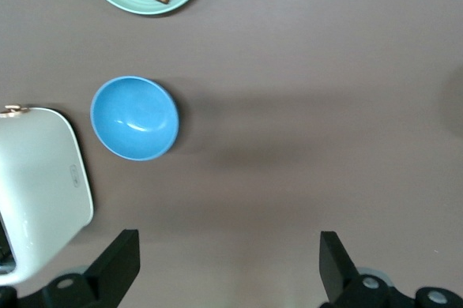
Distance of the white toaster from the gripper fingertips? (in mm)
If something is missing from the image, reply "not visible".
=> 387 mm
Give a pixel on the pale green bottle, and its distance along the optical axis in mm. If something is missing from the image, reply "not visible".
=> not visible
